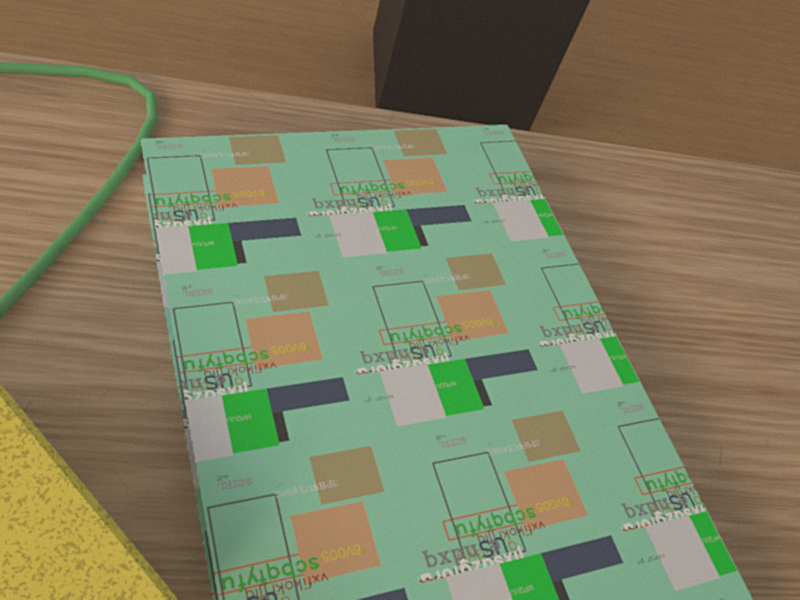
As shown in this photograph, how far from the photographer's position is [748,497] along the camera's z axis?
247 millimetres

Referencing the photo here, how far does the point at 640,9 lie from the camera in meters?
2.096

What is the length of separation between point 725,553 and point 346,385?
11.2 centimetres

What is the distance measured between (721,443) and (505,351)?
81 millimetres

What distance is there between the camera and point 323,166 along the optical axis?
10.47 inches

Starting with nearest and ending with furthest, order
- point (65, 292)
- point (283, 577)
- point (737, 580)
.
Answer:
point (283, 577), point (737, 580), point (65, 292)

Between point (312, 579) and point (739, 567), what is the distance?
129 mm

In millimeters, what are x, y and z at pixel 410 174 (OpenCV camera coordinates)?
(4, -43, 273)

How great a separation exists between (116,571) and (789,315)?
0.827ft

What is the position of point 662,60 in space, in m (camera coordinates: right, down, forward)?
(0.652, -0.595, 1.973)

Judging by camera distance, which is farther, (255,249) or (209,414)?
(255,249)

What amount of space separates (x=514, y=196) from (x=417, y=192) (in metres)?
0.036

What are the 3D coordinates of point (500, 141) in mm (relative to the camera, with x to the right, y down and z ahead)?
(37, -59, 294)

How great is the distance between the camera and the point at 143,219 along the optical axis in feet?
0.846

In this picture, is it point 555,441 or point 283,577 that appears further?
point 555,441

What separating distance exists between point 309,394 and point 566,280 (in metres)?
0.097

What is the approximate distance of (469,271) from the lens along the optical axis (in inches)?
9.96

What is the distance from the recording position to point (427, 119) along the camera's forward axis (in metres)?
0.319

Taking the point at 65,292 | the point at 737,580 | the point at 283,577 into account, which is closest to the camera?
the point at 283,577

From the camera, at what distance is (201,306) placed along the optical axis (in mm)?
223

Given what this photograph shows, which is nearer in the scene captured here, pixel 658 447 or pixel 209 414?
pixel 209 414

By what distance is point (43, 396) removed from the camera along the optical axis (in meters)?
0.215

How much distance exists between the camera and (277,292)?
0.759 feet
